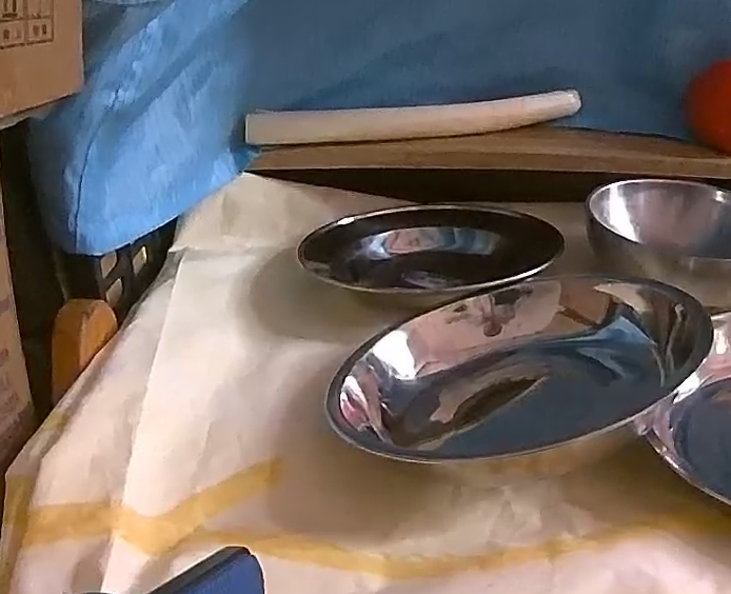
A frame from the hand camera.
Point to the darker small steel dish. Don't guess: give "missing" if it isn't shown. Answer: (432, 251)
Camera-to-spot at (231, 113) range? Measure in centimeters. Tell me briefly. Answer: Maybe 48.3 cm.
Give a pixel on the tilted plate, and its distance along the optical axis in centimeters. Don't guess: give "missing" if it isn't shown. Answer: (519, 367), 37.8 cm
